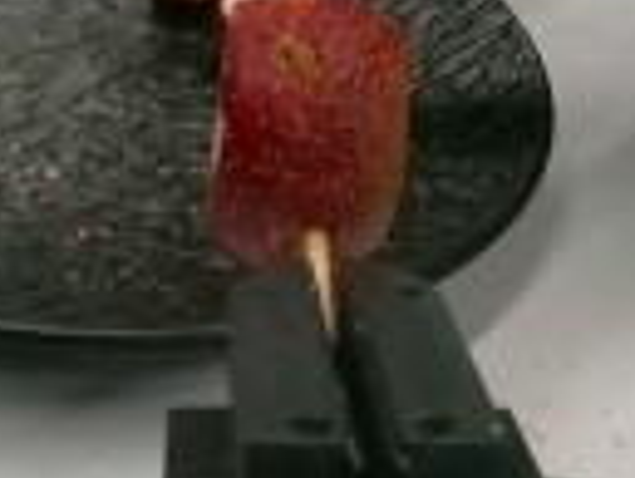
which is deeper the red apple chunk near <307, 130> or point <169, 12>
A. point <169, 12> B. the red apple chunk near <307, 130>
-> A. point <169, 12>
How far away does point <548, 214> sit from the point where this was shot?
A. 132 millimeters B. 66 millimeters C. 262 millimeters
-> C. 262 millimeters
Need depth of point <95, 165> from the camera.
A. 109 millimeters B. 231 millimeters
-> B. 231 millimeters
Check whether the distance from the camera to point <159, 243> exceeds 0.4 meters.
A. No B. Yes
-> A. No
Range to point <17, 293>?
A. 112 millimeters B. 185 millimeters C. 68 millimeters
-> B. 185 millimeters
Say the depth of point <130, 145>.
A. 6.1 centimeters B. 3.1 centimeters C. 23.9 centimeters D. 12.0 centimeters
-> C. 23.9 centimeters
